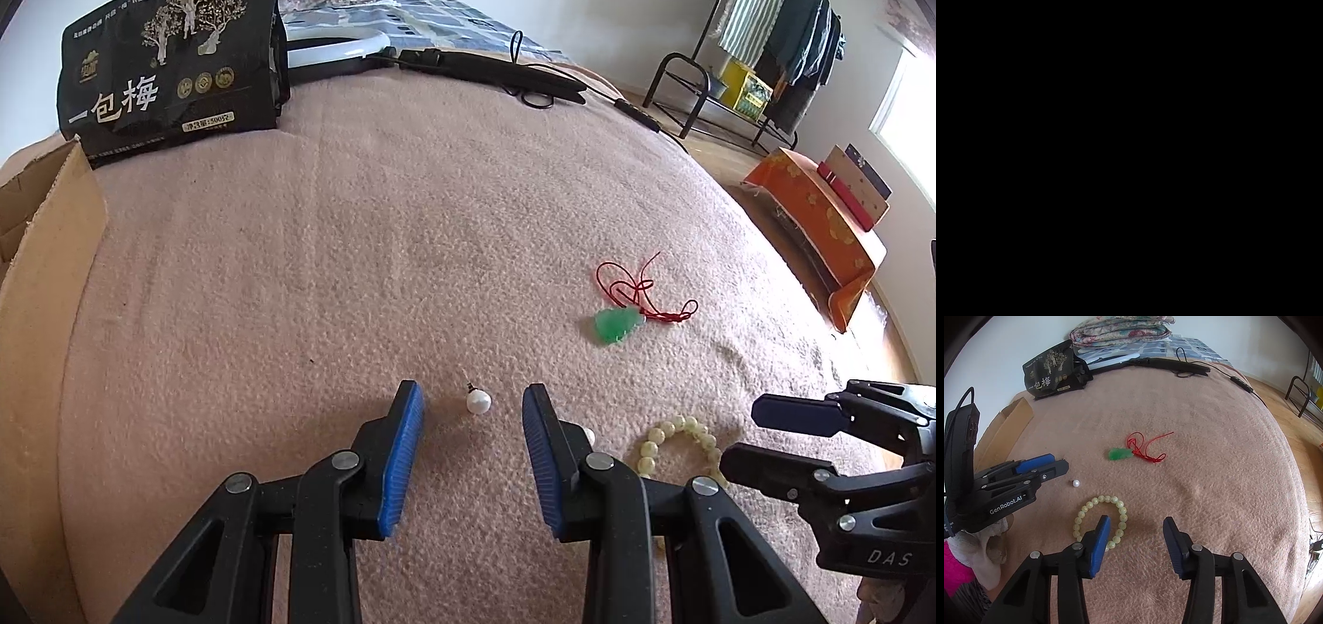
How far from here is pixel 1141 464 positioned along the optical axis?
16.6 cm

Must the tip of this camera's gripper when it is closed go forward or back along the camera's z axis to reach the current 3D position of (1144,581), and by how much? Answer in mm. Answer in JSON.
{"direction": "back", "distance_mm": 20}

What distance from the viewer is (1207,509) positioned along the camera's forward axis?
131 millimetres

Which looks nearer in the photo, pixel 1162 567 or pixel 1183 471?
pixel 1162 567

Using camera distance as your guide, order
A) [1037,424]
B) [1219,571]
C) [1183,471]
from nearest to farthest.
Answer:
1. [1219,571]
2. [1183,471]
3. [1037,424]

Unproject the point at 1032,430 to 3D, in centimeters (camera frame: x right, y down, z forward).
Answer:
(-23.4, -11.5, 26.0)

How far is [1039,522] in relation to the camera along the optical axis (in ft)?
0.502

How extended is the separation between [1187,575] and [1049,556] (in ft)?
0.257

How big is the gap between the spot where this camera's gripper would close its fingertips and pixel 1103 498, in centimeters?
4.5

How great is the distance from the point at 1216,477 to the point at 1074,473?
0.564ft

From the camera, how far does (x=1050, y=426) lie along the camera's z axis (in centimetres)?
24.6

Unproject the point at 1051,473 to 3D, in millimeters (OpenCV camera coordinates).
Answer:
(-94, -8, 146)

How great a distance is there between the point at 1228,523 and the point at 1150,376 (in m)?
0.341

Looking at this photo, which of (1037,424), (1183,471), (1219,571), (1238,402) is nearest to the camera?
(1219,571)

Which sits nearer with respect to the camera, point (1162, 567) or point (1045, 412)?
point (1162, 567)

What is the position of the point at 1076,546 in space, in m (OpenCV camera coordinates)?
(-0.033, 0.038, 0.074)

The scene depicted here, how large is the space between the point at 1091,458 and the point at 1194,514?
0.140 meters

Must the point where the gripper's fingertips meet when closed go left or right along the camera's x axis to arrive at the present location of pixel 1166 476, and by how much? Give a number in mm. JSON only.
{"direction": "right", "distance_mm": 33}

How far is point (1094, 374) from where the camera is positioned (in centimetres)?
34.9

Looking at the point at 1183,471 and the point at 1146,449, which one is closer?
the point at 1183,471

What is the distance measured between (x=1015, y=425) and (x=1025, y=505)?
11.12 inches

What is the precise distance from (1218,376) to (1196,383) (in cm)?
11.5

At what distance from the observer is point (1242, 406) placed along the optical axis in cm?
19.6

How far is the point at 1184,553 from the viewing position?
0.070 metres

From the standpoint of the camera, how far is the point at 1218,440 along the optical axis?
0.166 metres

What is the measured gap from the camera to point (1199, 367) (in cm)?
25.5

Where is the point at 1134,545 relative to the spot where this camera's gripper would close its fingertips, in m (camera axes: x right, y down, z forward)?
(0.000, 0.025, -0.002)
